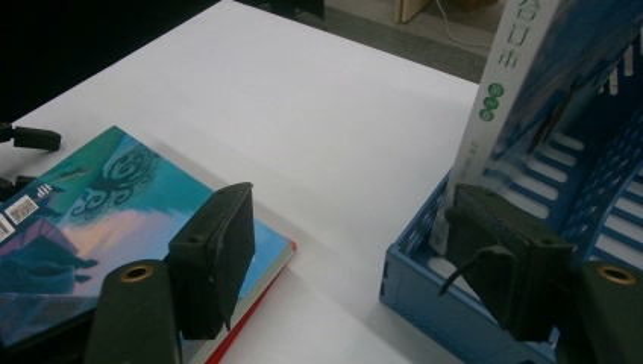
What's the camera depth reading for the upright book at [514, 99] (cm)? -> 14.2 centimetres
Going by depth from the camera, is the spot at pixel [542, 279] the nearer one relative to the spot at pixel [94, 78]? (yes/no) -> Yes
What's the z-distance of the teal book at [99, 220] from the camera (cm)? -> 26.7 centimetres
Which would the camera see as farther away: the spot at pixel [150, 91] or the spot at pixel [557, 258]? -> The spot at pixel [150, 91]
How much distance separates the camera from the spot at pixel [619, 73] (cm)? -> 27.2 centimetres
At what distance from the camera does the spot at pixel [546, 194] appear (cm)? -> 28.9 centimetres
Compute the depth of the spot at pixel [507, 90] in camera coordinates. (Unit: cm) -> 14.1 centimetres
